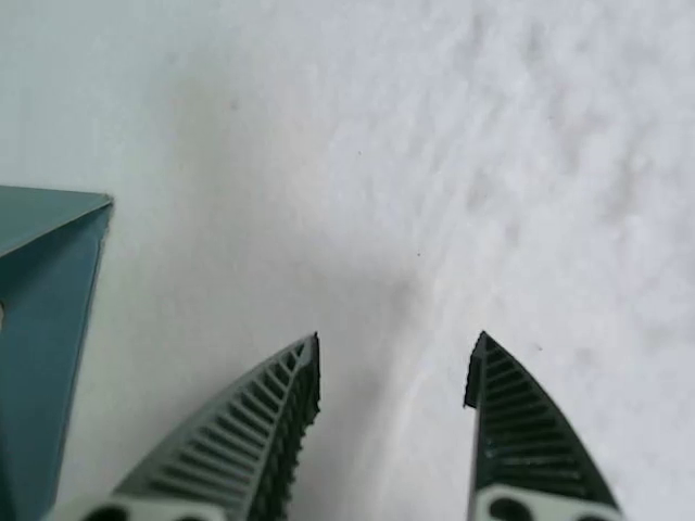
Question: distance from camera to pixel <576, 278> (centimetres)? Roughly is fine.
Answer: roughly 14 centimeters

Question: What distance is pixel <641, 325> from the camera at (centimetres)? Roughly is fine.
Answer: roughly 13 centimeters

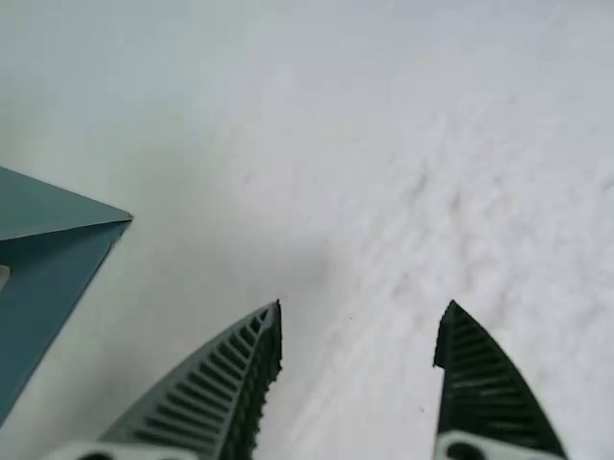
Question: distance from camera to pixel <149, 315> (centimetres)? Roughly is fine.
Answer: roughly 18 centimeters

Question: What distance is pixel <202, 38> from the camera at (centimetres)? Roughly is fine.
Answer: roughly 23 centimeters

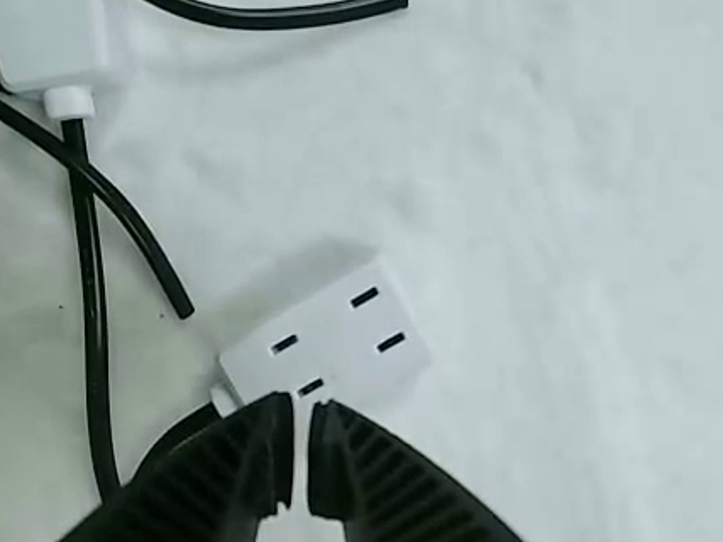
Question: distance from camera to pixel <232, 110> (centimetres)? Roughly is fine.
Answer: roughly 19 centimeters

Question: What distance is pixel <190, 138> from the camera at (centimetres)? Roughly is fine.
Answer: roughly 19 centimeters

